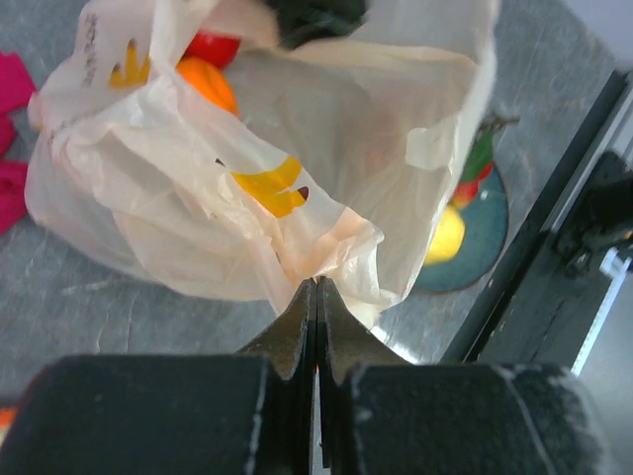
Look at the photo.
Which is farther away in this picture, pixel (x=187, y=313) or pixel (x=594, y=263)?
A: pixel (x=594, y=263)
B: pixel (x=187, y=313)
A

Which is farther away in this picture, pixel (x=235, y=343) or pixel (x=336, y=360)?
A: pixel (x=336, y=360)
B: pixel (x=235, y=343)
B

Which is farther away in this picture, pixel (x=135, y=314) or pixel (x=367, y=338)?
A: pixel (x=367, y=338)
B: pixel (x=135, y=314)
B

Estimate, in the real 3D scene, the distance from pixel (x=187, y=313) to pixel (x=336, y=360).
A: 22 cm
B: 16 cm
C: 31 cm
C

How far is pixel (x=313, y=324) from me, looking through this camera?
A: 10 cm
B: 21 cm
A

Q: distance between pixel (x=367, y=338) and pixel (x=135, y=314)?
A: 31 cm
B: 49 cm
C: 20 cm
A

